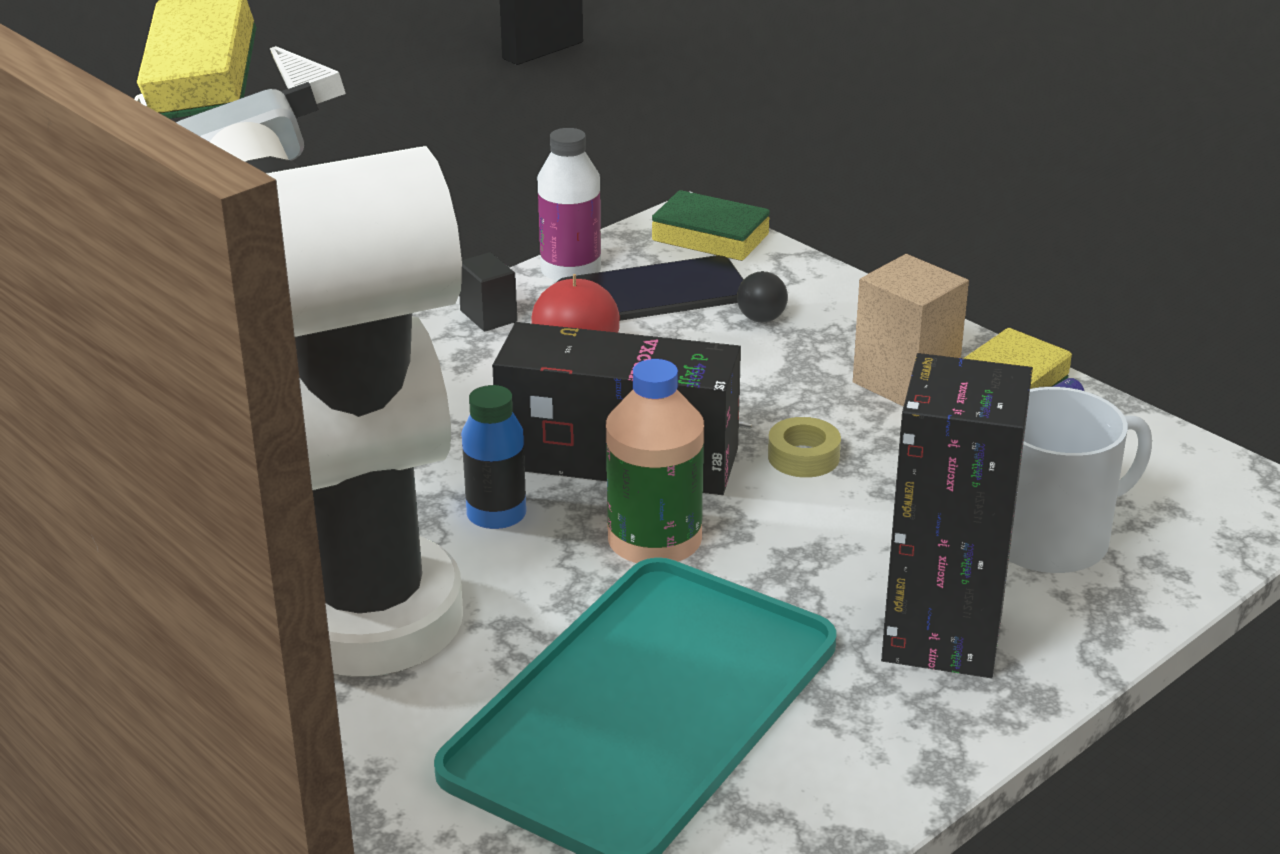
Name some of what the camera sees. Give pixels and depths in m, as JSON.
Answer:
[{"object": "block", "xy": [488, 292], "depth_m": 1.601}, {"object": "ball", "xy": [762, 296], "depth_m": 1.604}]

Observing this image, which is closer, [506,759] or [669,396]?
[506,759]

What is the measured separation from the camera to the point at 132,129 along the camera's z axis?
0.63m

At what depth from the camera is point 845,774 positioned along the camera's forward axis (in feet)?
3.85

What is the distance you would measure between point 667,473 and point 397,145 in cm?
276.2

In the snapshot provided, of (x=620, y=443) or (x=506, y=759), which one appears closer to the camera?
(x=506, y=759)

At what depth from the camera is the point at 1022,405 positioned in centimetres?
116.1

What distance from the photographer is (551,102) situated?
13.562 feet

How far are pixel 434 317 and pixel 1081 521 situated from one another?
0.59 m

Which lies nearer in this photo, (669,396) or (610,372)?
(669,396)

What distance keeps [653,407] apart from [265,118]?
0.35 meters

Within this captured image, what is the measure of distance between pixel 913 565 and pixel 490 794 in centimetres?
29.8

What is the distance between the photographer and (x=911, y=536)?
1202 mm

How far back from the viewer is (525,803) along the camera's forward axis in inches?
45.24

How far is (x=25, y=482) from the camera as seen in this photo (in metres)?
0.82

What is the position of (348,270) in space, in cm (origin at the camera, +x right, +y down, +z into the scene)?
(-15.8, -8.5, 105.5)

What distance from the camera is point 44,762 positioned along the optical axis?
37.49 inches

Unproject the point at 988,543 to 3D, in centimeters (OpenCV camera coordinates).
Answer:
(21.4, 7.1, 119.1)
